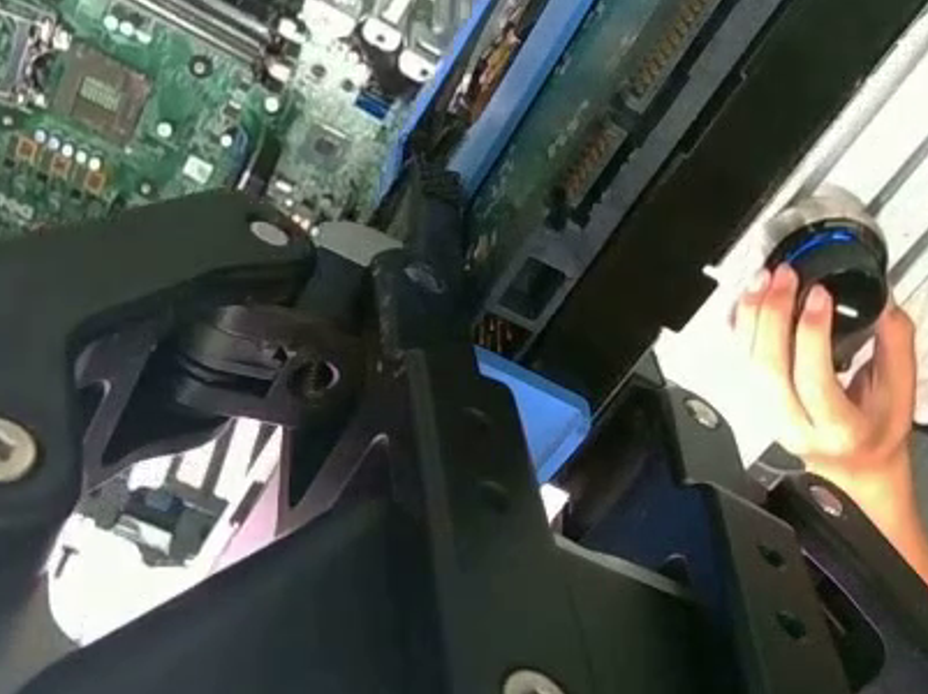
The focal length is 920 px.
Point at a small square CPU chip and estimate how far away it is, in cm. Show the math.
Location: (100, 93)
Endpoints: (63, 74), (139, 112)
Span in pixels = √((139 - 63)² + (112 - 74)²) = 85 px
True span ≈ 4.0 cm
Depth = focal length × true span / span in pixels = 920 × 4.0 / 85 = 43.3 cm
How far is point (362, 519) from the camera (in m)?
0.08
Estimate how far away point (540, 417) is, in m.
0.12
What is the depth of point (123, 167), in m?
0.47
